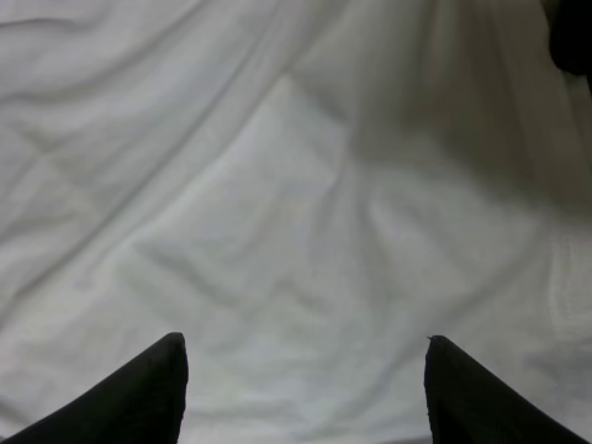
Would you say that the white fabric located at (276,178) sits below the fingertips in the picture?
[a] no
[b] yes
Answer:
a
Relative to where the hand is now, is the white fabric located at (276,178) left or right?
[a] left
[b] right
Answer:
a
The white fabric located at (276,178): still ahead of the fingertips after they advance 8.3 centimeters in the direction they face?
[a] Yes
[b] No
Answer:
a
